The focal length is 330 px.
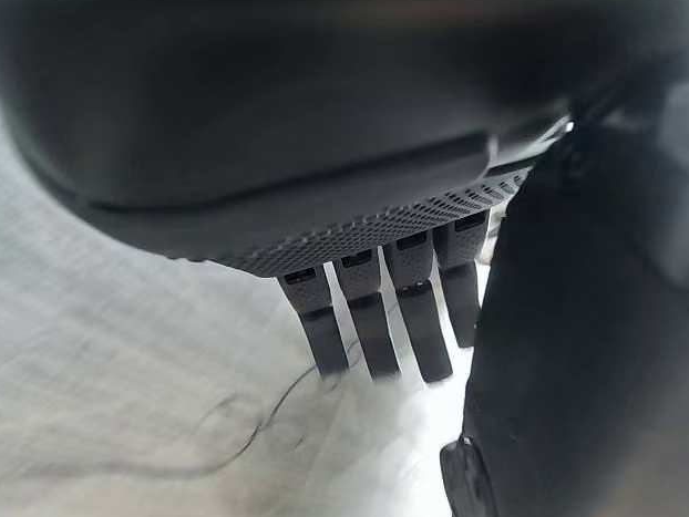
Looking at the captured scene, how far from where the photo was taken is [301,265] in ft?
0.295

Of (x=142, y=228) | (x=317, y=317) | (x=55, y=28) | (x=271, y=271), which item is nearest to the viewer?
(x=55, y=28)

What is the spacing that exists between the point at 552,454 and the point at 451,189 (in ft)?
0.169

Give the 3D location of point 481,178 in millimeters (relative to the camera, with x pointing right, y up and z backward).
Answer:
(27, 15, -65)

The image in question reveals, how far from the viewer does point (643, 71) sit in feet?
0.157

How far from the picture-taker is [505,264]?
6.6 cm

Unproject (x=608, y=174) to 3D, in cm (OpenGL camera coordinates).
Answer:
(4.0, 1.3, -4.9)

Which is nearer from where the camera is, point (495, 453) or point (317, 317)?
point (495, 453)

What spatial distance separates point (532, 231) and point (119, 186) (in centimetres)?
6.7

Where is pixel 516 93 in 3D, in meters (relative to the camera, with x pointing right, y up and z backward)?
(0.026, 0.024, -0.050)

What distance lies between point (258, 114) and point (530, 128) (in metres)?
0.043

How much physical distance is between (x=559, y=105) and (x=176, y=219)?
0.063 meters

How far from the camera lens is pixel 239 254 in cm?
7.1

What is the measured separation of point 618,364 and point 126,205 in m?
0.078

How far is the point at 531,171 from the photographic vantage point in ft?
0.200

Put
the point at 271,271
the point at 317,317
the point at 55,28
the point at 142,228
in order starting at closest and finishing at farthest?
1. the point at 55,28
2. the point at 142,228
3. the point at 271,271
4. the point at 317,317

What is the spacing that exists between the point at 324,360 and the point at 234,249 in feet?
0.354

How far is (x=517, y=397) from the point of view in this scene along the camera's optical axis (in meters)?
0.063

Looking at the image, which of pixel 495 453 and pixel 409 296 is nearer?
pixel 495 453

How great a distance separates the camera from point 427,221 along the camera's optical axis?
0.081 metres

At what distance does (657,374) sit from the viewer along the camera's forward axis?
0.045 metres

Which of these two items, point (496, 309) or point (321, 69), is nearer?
point (321, 69)

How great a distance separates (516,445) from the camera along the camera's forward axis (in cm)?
6.5
